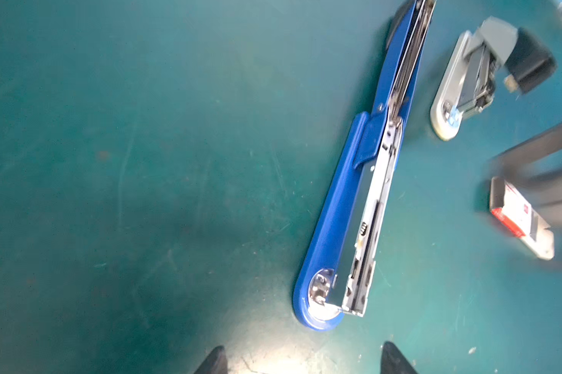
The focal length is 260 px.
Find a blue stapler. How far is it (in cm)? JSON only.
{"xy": [337, 271], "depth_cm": 14.5}
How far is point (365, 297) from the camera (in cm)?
13.7
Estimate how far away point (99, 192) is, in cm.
11.6
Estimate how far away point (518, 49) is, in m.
0.209
